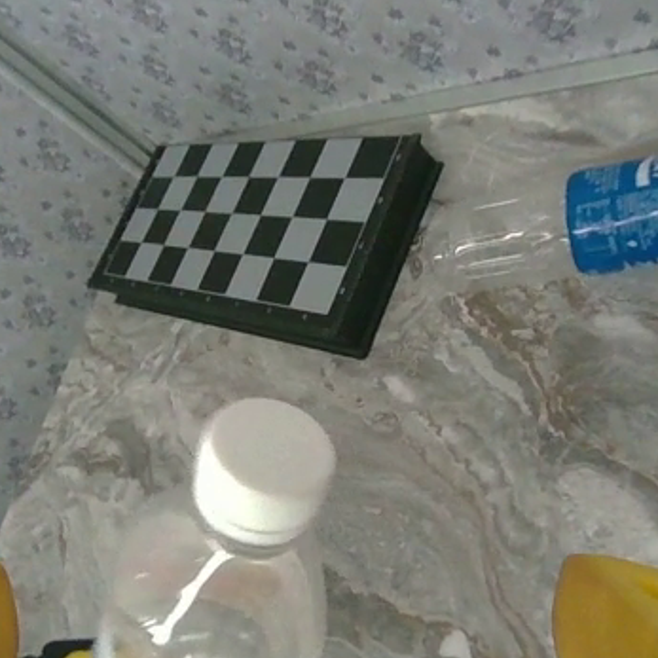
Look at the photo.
In camera depth, does carrying the white-capped bottle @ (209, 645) to the blue label take it farther from the lens or closer to the lens?
a) closer b) farther
b
Taking the blue label as the fixed target, in which direction, right or left, must the white-capped bottle travel within the frame?
a) right b) left
a
Is the white-capped bottle down or up from the blue label as it appears in the image?
a) down b) up
a
